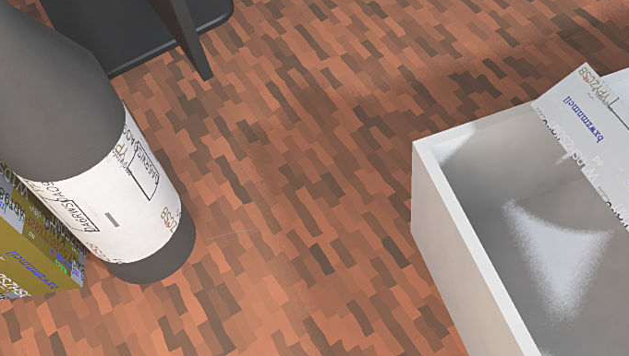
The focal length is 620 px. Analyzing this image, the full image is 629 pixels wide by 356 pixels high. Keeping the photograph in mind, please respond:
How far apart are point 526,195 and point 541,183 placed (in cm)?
1.6

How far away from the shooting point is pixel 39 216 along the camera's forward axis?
44.0 centimetres

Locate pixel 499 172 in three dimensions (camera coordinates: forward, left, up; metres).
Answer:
(0.433, -0.130, 0.004)

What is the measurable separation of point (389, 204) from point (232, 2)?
0.282 meters

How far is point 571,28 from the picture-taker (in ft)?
1.882

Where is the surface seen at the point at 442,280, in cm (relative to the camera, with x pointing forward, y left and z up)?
(42.7, -8.9, -7.1)

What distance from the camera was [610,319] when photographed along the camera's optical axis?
1.386 feet

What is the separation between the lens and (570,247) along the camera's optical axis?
0.455 meters

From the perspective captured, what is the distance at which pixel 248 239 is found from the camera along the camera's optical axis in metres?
0.495

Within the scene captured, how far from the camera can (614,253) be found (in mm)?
448

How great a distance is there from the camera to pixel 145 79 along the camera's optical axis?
1.980 feet

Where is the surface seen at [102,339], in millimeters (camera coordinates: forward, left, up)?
(464, 157, -121)

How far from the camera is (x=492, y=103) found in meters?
0.538

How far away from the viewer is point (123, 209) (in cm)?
40.2
